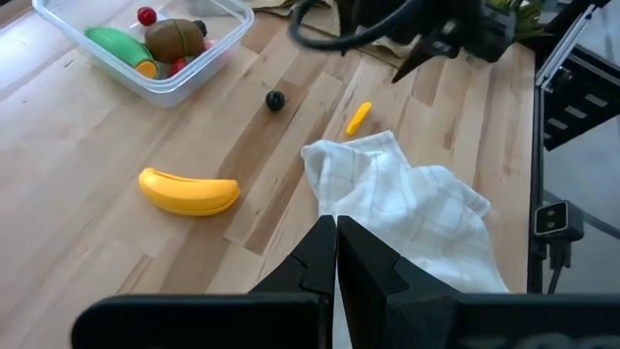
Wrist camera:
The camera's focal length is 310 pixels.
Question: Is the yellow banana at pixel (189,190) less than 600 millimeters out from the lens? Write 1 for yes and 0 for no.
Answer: 1

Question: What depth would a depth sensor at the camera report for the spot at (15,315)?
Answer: 253 millimeters

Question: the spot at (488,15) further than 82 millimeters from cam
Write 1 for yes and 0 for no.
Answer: 1

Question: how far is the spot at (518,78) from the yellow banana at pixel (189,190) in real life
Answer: 620 millimeters

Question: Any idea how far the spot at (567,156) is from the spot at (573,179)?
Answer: 162 millimeters

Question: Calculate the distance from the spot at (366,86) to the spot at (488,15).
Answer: 272 millimeters

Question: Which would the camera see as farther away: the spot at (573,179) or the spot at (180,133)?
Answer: The spot at (573,179)

